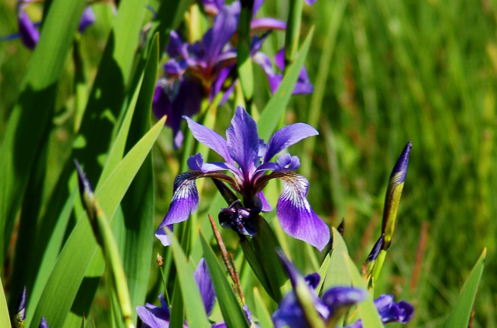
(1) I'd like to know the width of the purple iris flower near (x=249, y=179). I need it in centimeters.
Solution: 7 cm, roughly.
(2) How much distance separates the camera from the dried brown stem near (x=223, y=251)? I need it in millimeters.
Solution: Roughly 364 mm from the viewpoint.
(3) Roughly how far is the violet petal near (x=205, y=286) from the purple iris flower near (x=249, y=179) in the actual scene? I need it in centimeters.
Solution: ~6 cm
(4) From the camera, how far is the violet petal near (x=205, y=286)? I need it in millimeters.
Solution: About 389 mm.
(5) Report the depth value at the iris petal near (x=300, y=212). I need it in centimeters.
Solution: Close to 37 cm.
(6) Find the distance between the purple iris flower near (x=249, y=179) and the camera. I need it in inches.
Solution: I'd say 15 in.
